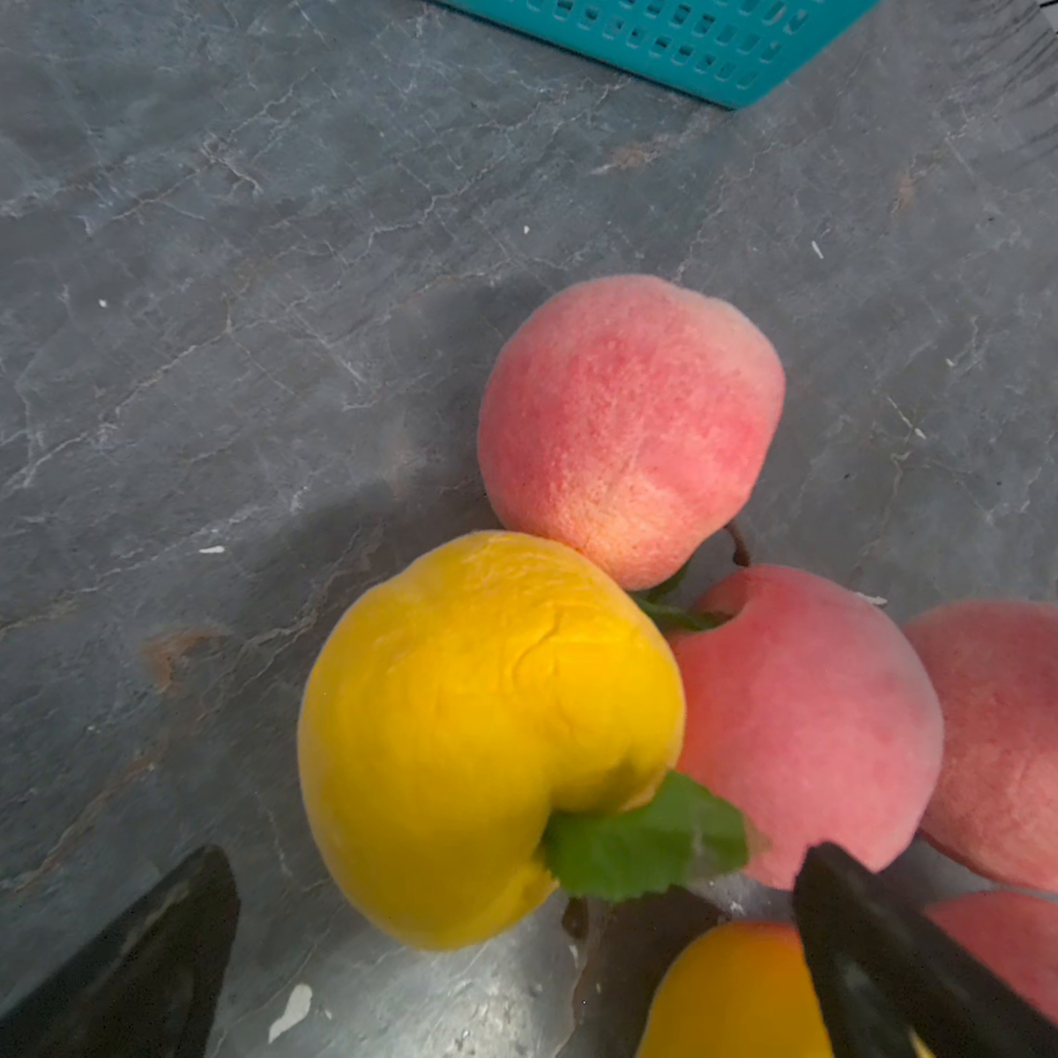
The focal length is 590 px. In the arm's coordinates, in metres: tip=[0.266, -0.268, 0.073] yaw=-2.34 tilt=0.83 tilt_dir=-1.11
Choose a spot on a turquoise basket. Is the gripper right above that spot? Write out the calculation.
Turquoise basket: at (721, 49)
Going straight down, the gripper lands at: (503, 863)
Gap right in the image ≈ 0.104 m
Gap up in the image ≈ 0.266 m
Image right, in the arm's axes = (cos(yaw), sin(yaw)) = (cos(-2.34), sin(-2.34)) = (-0.696, -0.718)
Image up, in the arm's axes = (-sin(yaw), cos(yaw)) = (0.718, -0.696)
Move = gap right * image right + gap up * image up = 0.104 * (-0.696, -0.718) + 0.266 * (0.718, -0.696) = (0.119, -0.260) m
New position = tip + move = (0.266, -0.268) + (0.119, -0.260) = (0.385, -0.528) m
Length of the move = sqrt(0.119^2 + (-0.260)^2) = 0.286 m
Lined up (within 0.02 m)? 0.286 >= 0.02, so no
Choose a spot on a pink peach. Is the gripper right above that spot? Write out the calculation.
Pink peach: at (633, 398)
Going straight down, the gripper lands at: (503, 863)
Gap right in the image ≈ 0.027 m
Gap up in the image ≈ 0.083 m
Image right, in the arm's axes = (cos(yaw), sin(yaw)) = (cos(-2.34), sin(-2.34)) = (-0.696, -0.718)
Image up, in the arm's axes = (-sin(yaw), cos(yaw)) = (0.718, -0.696)
Move = gap right * image right + gap up * image up = 0.027 * (-0.696, -0.718) + 0.083 * (0.718, -0.696) = (0.041, -0.077) m
New position = tip + move = (0.266, -0.268) + (0.041, -0.077) = (0.307, -0.345) m
Length of the move = sqrt(0.041^2 + (-0.077)^2) = 0.087 m
Lined up (within 0.02 m)? 0.087 >= 0.02, so no
